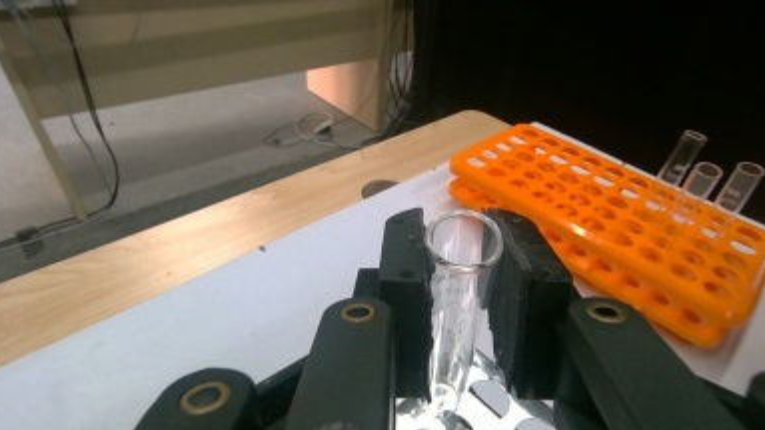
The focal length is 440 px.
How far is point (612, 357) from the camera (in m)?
0.063
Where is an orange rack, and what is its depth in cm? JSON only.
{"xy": [686, 271], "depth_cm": 29.7}
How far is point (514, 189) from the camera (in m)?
0.353
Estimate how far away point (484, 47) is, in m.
1.304
